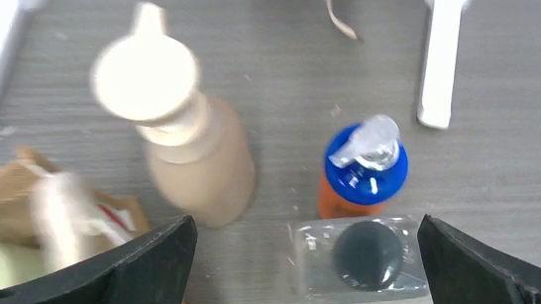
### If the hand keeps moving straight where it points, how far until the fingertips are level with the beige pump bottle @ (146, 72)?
The beige pump bottle @ (146, 72) is 0.079 meters ahead.

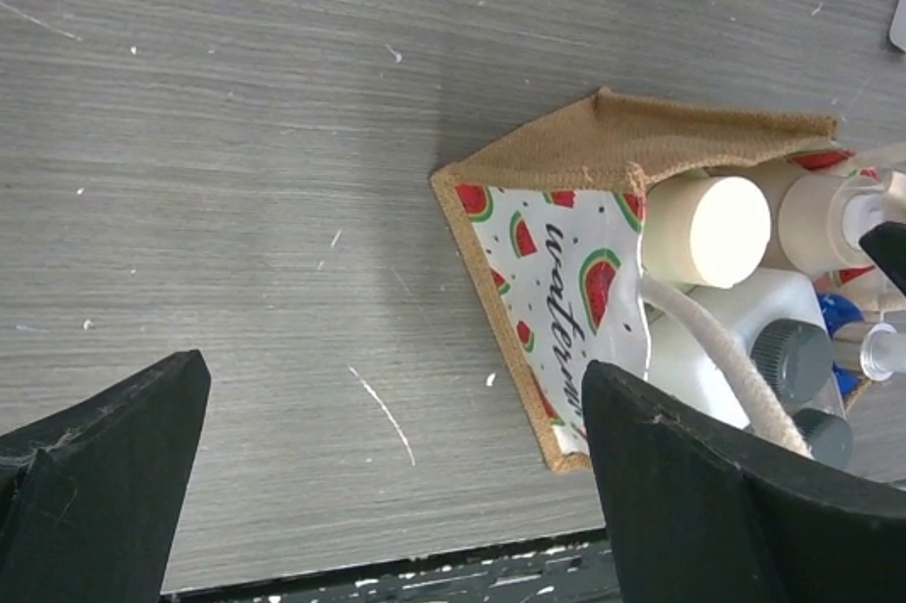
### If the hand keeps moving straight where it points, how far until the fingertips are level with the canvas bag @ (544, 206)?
The canvas bag @ (544, 206) is 0.158 meters ahead.

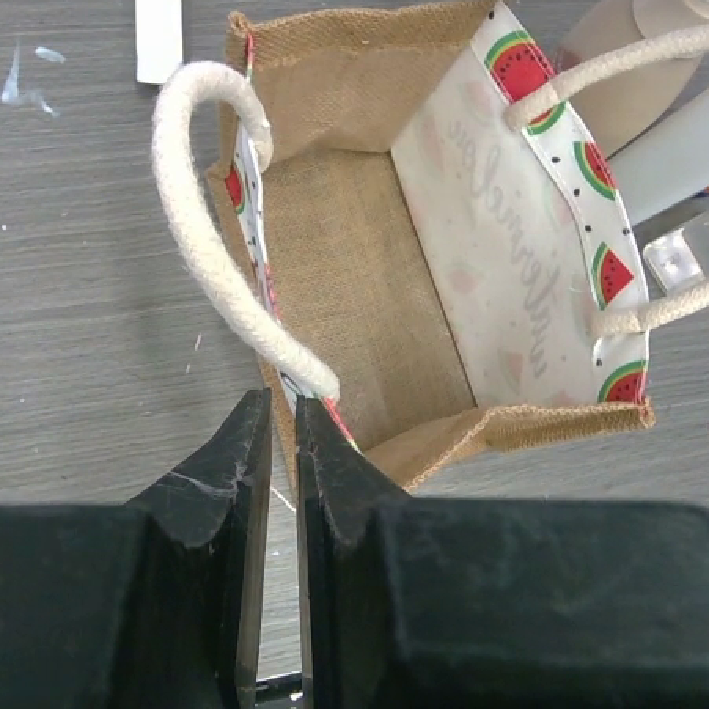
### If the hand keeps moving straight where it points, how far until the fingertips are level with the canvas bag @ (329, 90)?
The canvas bag @ (329, 90) is 0.217 meters ahead.

